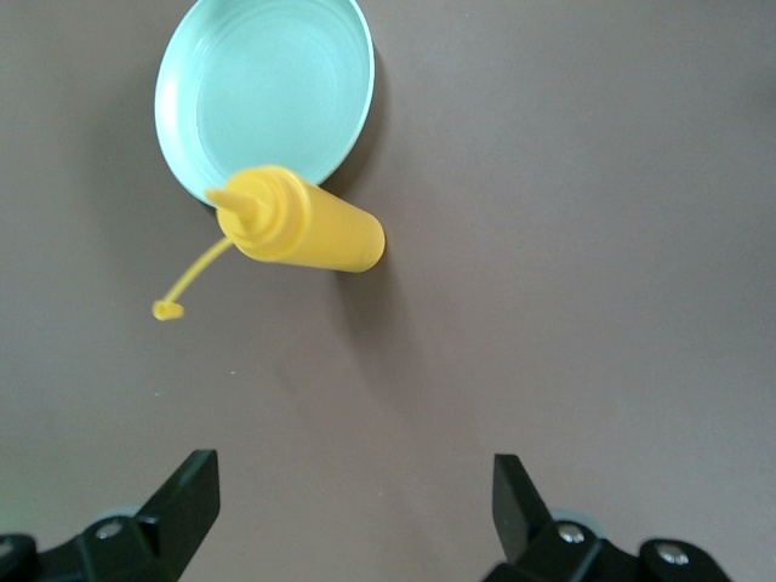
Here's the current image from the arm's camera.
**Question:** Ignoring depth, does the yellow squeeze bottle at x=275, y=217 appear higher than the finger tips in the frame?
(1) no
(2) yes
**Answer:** (2) yes

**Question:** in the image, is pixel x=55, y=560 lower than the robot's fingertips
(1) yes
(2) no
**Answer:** (1) yes

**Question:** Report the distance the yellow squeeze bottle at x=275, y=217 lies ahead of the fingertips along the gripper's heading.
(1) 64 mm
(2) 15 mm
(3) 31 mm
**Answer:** (1) 64 mm

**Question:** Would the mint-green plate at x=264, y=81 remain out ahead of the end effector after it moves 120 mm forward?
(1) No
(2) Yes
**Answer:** (2) Yes

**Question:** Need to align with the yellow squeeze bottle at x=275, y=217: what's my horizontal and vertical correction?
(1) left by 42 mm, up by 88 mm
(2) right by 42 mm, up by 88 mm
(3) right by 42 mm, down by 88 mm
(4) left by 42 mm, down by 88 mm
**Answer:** (1) left by 42 mm, up by 88 mm

